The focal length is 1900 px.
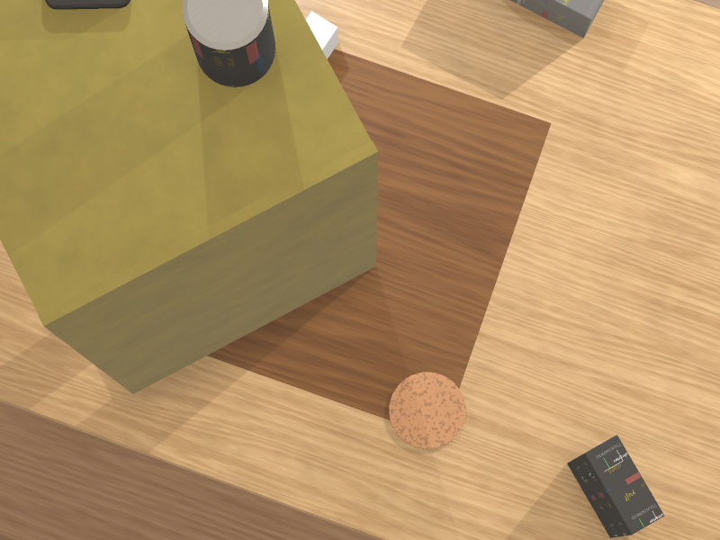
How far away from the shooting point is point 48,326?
1.551 metres

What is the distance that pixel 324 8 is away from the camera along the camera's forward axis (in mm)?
2196

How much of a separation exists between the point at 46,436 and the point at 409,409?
3.294ft

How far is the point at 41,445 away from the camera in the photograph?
2954 mm

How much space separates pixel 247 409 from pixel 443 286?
25.9 centimetres

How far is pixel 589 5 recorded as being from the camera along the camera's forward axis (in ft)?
6.943

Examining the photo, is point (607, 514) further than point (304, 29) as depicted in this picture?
Yes

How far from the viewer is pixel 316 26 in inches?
83.76

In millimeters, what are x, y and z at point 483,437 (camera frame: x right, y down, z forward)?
(138, 187, 2117)

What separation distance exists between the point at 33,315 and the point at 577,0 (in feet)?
2.306

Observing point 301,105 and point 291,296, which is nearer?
point 301,105

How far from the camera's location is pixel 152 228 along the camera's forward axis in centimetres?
155.4

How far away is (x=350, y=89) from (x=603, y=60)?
0.958 ft

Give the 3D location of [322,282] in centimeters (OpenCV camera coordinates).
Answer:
(-4.0, 1.3, 205.9)

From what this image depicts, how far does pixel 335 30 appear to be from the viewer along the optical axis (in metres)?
2.127

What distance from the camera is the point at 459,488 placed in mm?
2108

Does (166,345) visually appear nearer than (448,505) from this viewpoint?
Yes
